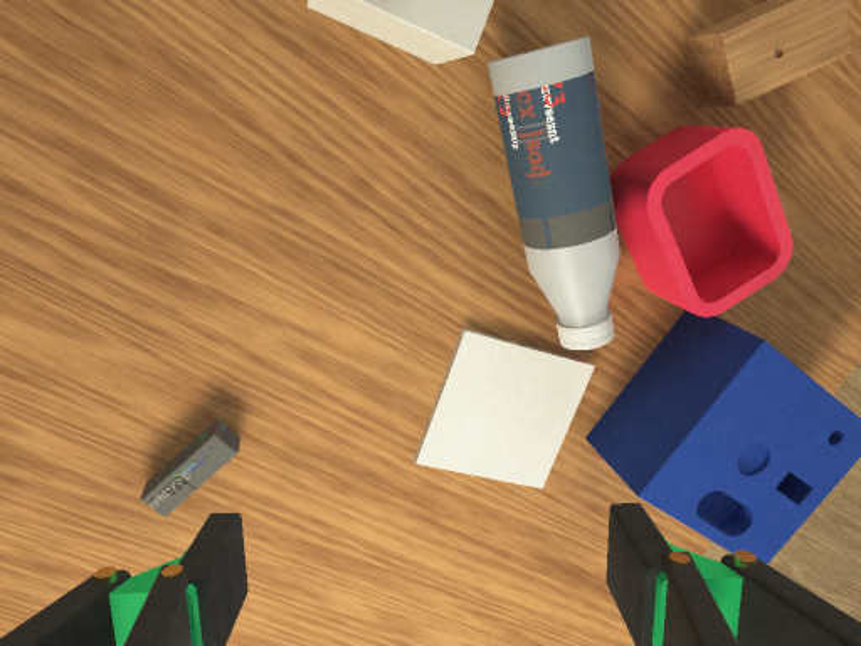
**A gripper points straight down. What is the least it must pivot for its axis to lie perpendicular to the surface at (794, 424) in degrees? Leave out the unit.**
0

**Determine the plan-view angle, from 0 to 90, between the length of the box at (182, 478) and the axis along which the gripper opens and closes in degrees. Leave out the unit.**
39

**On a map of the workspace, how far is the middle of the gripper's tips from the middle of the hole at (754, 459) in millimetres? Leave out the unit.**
225

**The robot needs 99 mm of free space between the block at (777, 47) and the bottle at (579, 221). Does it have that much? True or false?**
false

